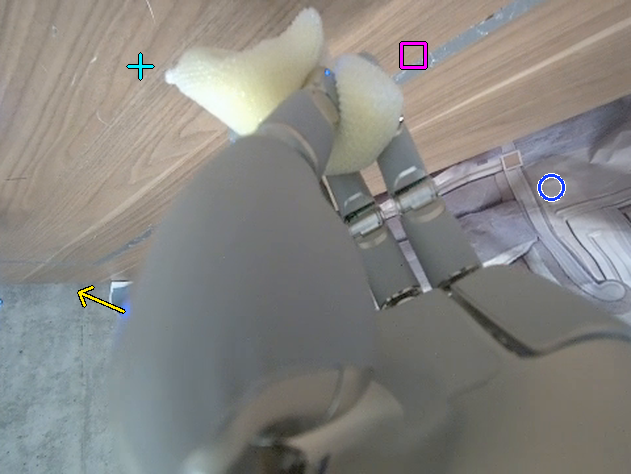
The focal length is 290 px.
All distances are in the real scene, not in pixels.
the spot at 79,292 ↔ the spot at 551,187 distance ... 44.5 inches
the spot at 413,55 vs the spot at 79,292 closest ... the spot at 413,55
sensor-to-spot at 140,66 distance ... 9.2 inches
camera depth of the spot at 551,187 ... 16.2 inches
